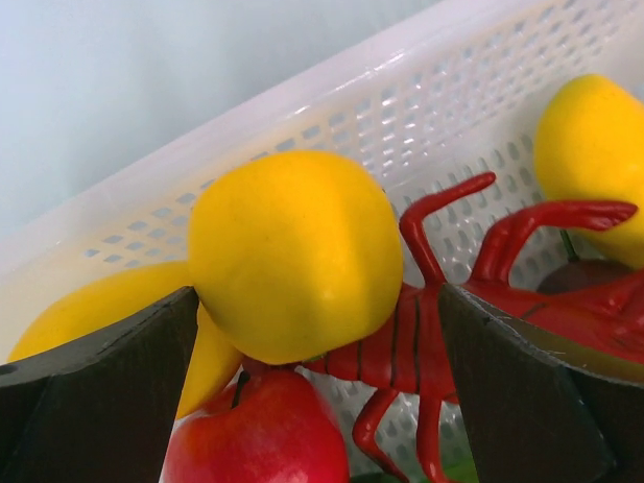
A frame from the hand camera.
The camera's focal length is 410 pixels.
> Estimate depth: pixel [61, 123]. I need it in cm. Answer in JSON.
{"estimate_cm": 23.3}
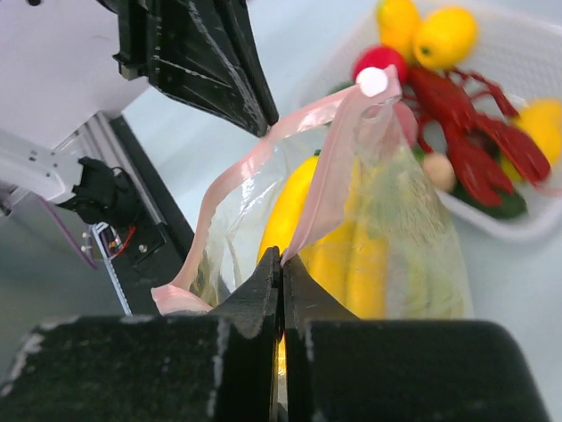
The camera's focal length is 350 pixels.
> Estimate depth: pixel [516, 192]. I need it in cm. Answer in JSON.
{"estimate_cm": 38.2}
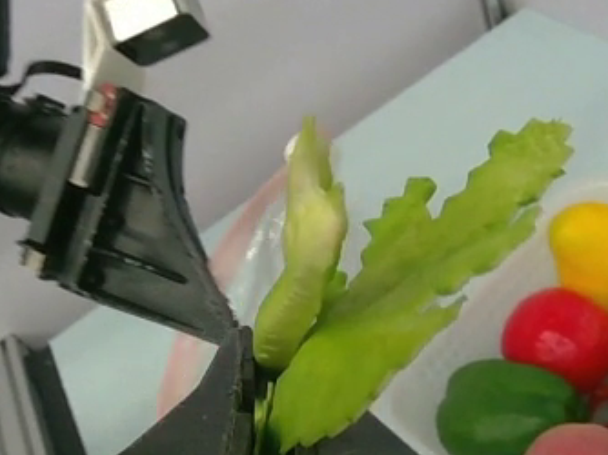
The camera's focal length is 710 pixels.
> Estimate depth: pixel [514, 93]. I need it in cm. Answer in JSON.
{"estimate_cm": 80.7}
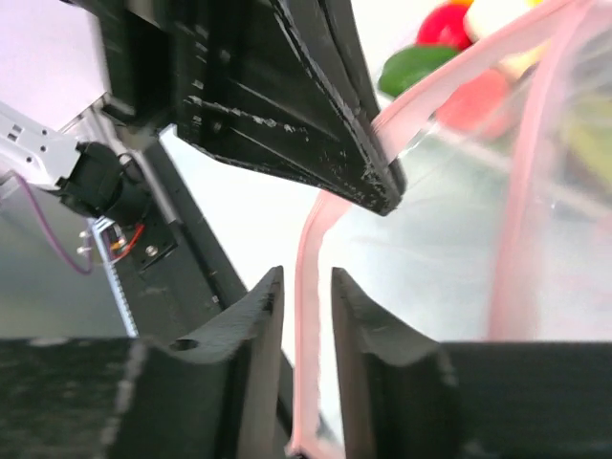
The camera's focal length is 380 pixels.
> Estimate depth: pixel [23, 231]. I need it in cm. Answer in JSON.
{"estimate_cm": 67.8}
